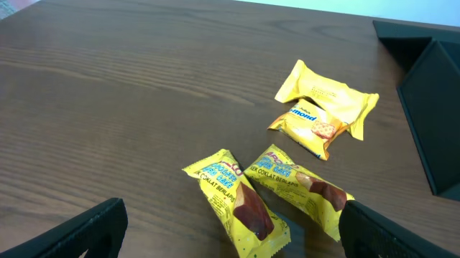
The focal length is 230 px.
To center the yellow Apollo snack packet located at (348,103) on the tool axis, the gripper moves 14.1 centimetres right and 2.3 centimetres down.
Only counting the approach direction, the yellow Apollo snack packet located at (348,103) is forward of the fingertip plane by 19.4 centimetres.
